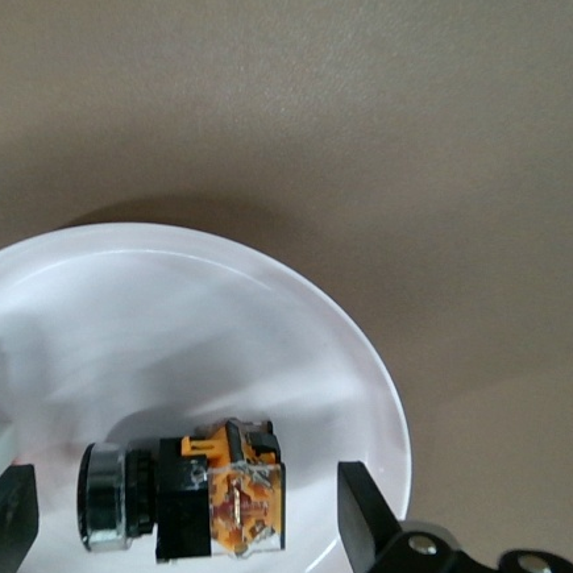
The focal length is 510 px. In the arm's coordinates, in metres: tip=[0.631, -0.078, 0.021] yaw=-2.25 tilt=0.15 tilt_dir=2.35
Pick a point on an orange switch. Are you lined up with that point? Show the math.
Orange switch: at (192, 502)
Where the gripper would land: (188, 459)
Gap right in the picture ≈ 0.002 m
Gap up in the picture ≈ -0.012 m
Picture right, in the arm's axes = (cos(yaw), sin(yaw)) = (cos(-2.25), sin(-2.25)) = (-0.628, -0.778)
Picture up, in the arm's axes = (-sin(yaw), cos(yaw)) = (0.778, -0.628)
Move = gap right × picture right + gap up × picture up = 0.002 × (-0.628, -0.778) + (-0.012) × (0.778, -0.628) = (-0.011, 0.006) m
Goal = tip + move = (0.631, -0.078) + (-0.011, 0.006) = (0.620, -0.072) m
Distance to move = √((-0.011)² + 0.006²) = 0.013 m
Lined up (within 0.02 m)? 0.013 < 0.02, so yes
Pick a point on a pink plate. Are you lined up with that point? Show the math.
Pink plate: at (166, 311)
Where the gripper would land: (188, 459)
Gap right in the picture ≈ -0.008 m
Gap up in the picture ≈ 0.046 m
Picture right, in the arm's axes = (cos(yaw), sin(yaw)) = (cos(-2.25), sin(-2.25)) = (-0.628, -0.778)
Picture up, in the arm's axes = (-sin(yaw), cos(yaw)) = (0.778, -0.628)
Move = gap right × picture right + gap up × picture up = -0.008 × (-0.628, -0.778) + 0.046 × (0.778, -0.628) = (0.041, -0.023) m
Goal = tip + move = (0.631, -0.078) + (0.041, -0.023) = (0.672, -0.101) m
Distance to move = √(0.041² + (-0.023)²) = 0.047 m
Lined up (within 0.02 m)? 0.047 ≥ 0.02, so no
